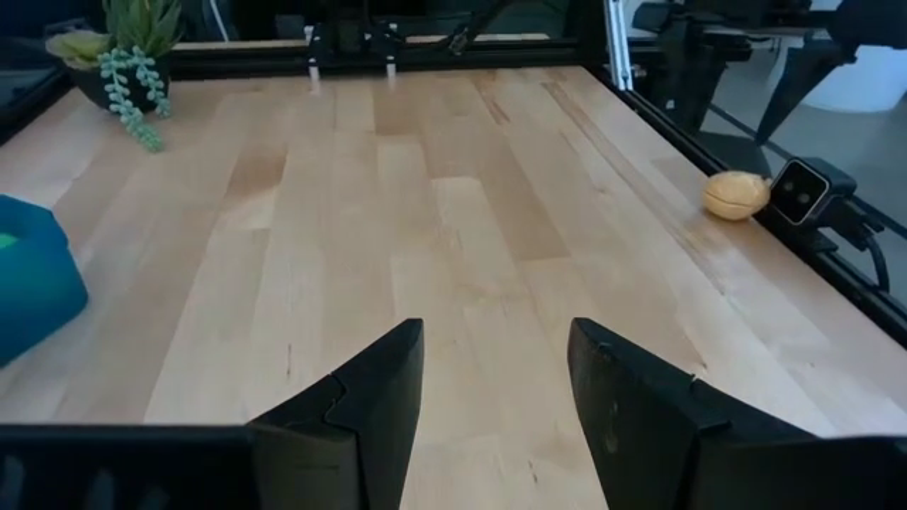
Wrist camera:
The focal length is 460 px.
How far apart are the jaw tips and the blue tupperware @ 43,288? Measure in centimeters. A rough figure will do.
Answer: 31 centimeters
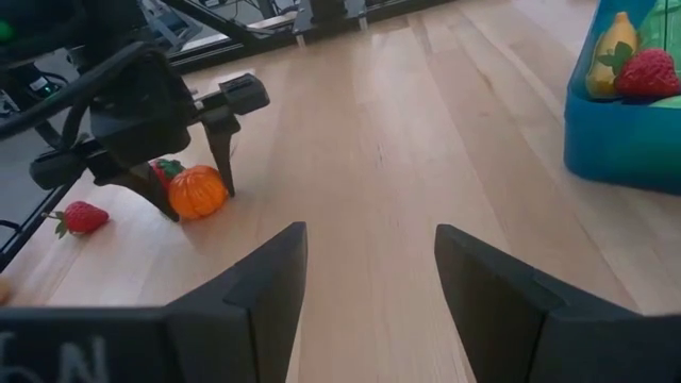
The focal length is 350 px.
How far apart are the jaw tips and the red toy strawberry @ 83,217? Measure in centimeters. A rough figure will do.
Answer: 36 centimeters
